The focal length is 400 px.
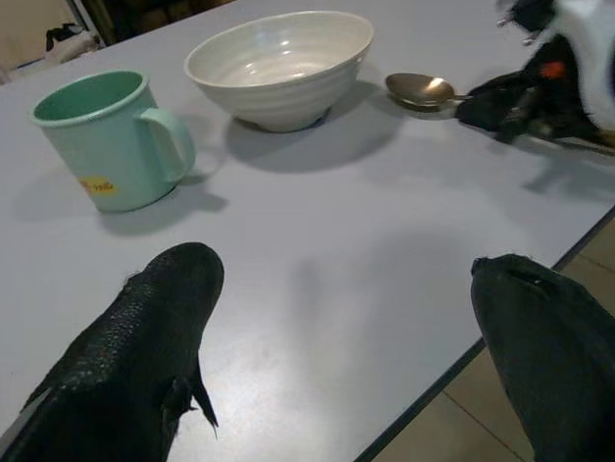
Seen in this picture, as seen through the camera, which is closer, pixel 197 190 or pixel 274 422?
pixel 274 422

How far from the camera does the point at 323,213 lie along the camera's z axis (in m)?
0.274

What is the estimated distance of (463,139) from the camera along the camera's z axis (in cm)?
30.7

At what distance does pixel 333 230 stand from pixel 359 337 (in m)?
0.079

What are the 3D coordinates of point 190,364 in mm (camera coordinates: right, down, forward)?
(-23, 26, 79)

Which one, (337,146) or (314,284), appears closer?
(314,284)

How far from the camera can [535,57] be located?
9.91 inches

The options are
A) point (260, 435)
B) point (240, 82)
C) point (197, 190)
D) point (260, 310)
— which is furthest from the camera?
point (240, 82)

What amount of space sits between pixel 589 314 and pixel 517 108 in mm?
248

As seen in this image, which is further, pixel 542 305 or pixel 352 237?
pixel 352 237

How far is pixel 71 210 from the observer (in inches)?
12.48

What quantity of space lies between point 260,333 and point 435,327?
9.2cm

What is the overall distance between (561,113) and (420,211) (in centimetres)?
11.2

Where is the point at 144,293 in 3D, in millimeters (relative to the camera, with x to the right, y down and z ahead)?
(-28, 11, 70)

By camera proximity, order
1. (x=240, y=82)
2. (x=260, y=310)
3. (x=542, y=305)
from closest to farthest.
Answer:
(x=542, y=305), (x=260, y=310), (x=240, y=82)

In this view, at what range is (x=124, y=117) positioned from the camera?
0.260m

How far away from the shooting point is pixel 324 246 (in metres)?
0.252

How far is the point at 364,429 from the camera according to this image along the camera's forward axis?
17.5 cm

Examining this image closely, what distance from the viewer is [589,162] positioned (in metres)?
0.266

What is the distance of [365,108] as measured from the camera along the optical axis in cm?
36.1

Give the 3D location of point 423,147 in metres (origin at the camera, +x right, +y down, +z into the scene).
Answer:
(0.089, -0.064, 0.309)

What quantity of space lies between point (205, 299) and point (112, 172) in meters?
0.229

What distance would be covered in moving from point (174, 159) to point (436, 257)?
0.648ft
